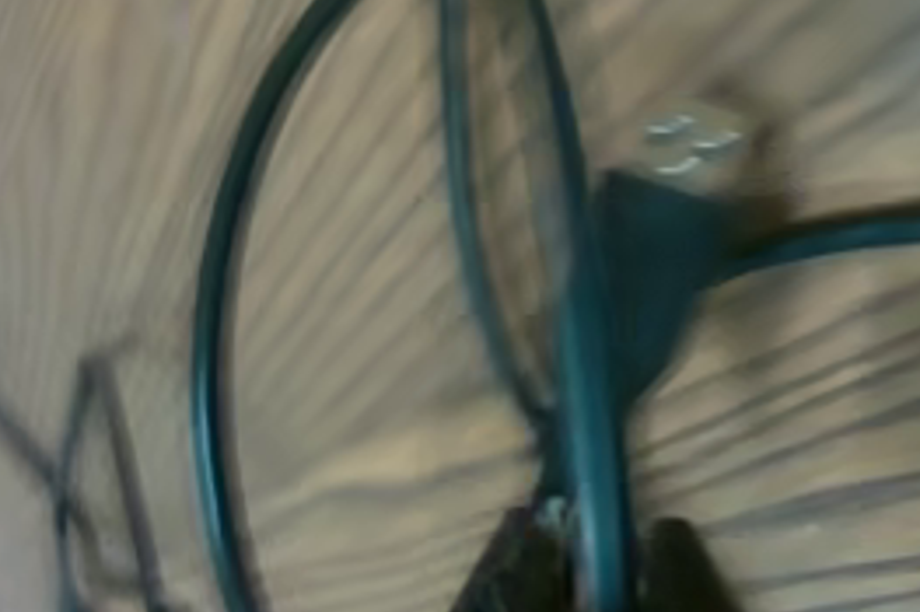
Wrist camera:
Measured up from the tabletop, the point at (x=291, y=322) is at 0 millimetres.
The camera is 116 millimetres above the tabletop.
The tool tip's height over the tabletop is 59 millimetres.
